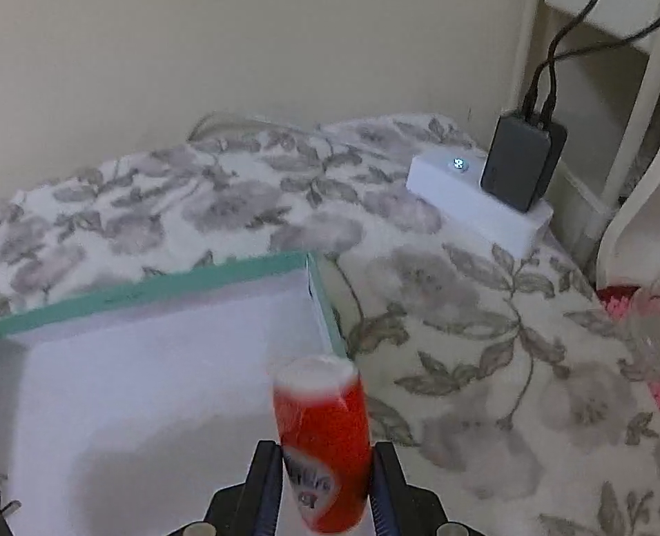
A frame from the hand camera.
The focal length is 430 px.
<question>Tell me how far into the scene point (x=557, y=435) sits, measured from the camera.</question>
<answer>19.3 centimeters</answer>
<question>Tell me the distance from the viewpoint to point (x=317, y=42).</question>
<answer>40.0 centimeters</answer>
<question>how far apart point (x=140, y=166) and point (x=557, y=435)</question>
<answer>40.7 centimeters</answer>
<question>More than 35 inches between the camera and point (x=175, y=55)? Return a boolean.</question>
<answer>false</answer>
